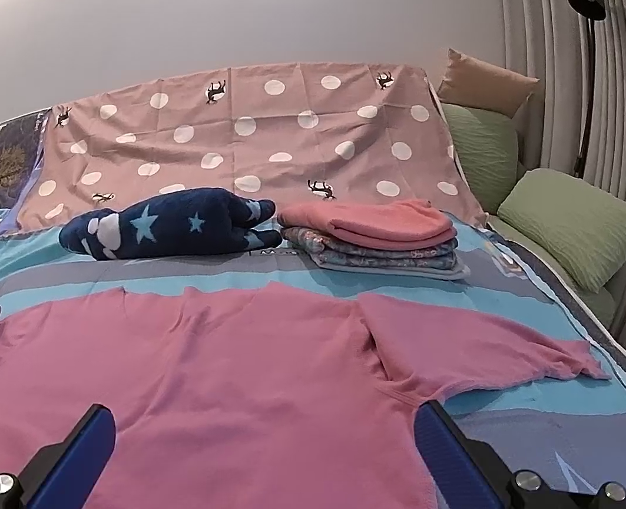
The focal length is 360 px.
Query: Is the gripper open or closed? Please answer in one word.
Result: Open
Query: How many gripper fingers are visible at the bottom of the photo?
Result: Two gripper fingers are visible.
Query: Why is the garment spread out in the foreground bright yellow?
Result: The garment spread out in the foreground is not yellow; it is pink.
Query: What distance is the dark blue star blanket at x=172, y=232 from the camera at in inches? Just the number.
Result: 19.2
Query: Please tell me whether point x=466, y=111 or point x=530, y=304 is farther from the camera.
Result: point x=466, y=111
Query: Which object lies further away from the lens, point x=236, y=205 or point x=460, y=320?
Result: point x=236, y=205
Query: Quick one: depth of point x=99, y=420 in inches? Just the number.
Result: 3.3
